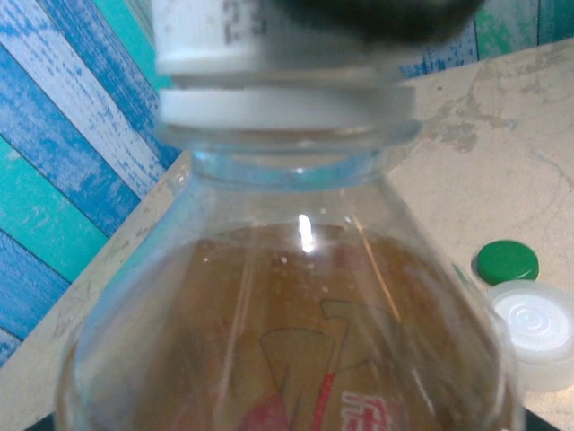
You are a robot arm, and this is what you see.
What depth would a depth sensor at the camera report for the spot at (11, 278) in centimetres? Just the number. 47.5
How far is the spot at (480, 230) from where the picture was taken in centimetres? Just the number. 30.2
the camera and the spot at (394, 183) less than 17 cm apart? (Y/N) N
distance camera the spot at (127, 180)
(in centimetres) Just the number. 64.0
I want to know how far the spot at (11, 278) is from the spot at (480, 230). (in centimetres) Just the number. 57.8
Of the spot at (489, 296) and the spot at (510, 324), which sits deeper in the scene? spot at (489, 296)
